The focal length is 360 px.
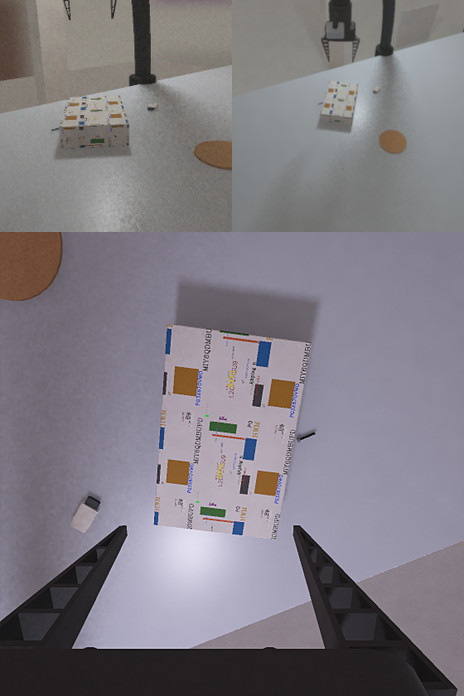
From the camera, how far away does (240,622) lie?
0.430 meters

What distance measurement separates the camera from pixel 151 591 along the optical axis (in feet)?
1.374

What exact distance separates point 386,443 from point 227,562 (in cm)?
21.1

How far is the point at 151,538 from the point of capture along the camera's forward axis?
398 mm

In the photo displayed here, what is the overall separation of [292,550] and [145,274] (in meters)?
0.308

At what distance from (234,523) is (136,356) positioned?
0.183 meters

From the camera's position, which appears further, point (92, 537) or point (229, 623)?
point (229, 623)

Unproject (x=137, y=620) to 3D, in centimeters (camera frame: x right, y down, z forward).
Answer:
(-11.2, 18.7, 43.1)

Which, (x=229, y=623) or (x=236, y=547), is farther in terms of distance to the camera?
(x=229, y=623)

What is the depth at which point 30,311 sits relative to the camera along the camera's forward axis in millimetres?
330

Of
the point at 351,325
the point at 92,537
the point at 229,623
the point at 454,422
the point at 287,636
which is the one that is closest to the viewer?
the point at 351,325

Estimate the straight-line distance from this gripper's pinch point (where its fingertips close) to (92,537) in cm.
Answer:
28.3

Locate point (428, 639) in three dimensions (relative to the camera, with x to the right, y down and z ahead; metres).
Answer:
(0.785, 0.699, 1.446)

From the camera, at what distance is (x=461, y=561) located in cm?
133.8

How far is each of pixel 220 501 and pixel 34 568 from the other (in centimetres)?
24.1

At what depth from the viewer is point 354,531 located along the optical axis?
392 mm

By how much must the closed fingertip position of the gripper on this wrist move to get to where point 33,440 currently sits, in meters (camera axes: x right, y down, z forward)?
(-0.191, -0.052, 0.206)

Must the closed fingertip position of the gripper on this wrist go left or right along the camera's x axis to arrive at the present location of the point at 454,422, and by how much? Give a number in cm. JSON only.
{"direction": "right", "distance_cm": 22.7}

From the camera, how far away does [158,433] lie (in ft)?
1.189

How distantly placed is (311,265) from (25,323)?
0.263m

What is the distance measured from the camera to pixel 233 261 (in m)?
0.315

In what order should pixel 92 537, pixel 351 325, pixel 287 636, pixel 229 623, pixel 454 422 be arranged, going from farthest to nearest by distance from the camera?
pixel 287 636
pixel 229 623
pixel 92 537
pixel 454 422
pixel 351 325

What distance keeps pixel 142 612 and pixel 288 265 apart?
39.7 cm

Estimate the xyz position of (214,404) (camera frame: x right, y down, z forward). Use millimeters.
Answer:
(-15, -51, 312)

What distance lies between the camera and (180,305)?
1.071ft

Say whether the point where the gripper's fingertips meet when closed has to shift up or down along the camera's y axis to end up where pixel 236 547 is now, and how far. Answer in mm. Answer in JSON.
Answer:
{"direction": "down", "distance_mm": 62}

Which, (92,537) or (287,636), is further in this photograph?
(287,636)
